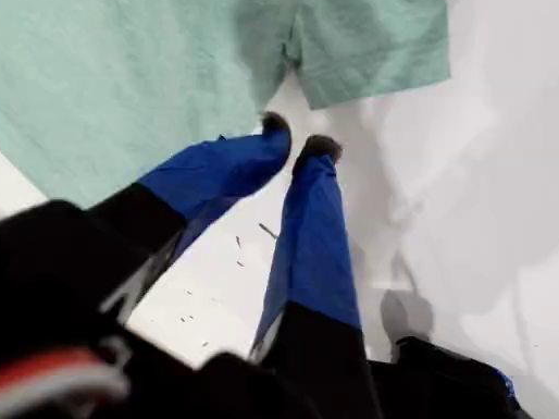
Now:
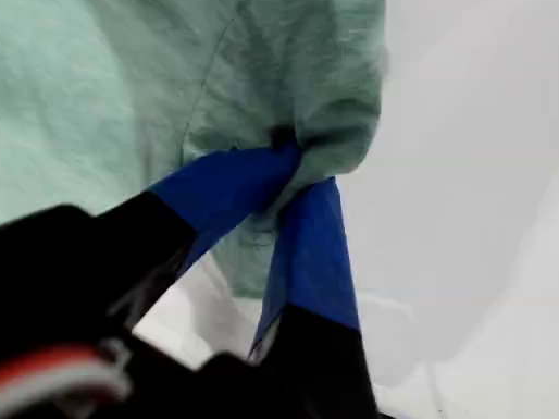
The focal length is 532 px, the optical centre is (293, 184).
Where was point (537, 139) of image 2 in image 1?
out of view
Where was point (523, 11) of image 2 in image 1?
out of view
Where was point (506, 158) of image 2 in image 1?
out of view
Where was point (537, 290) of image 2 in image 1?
out of view
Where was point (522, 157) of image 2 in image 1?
out of view
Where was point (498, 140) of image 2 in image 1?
out of view
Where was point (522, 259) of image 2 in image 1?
out of view
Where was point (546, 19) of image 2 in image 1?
out of view
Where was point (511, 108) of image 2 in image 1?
out of view
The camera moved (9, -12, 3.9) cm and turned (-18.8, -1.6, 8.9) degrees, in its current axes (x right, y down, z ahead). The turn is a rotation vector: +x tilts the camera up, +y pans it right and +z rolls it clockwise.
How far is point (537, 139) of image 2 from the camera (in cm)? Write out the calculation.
Match in image 1: out of view, so can't triangulate
Depth ≈ 16.6 cm
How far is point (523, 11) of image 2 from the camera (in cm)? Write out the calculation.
Match in image 1: out of view, so can't triangulate
Depth ≈ 14.4 cm
